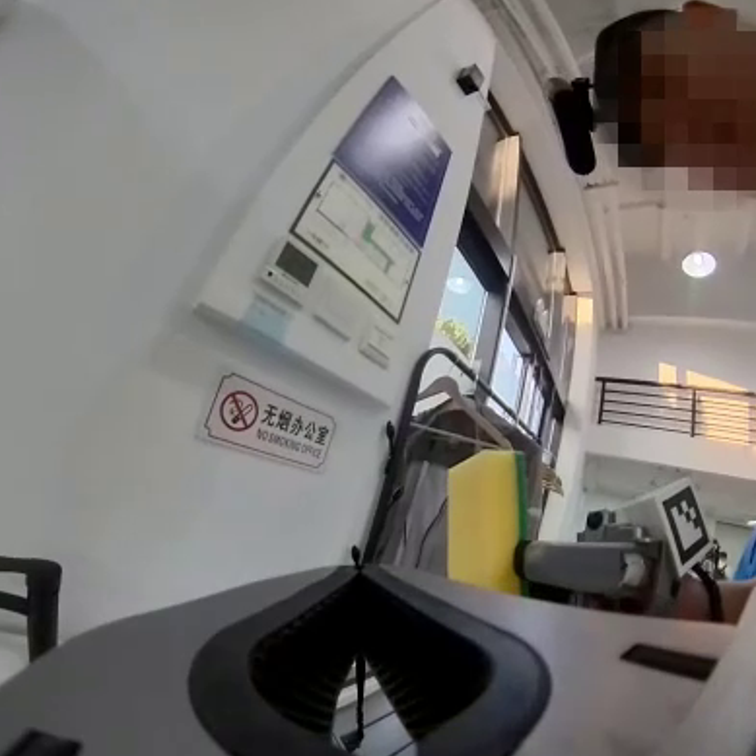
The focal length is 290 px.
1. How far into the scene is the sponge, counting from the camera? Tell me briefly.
Seen from the camera, the sponge lies at a depth of 0.176 metres.
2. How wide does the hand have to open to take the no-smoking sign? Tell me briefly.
Edge to edge, the no-smoking sign spans 0.114 metres.
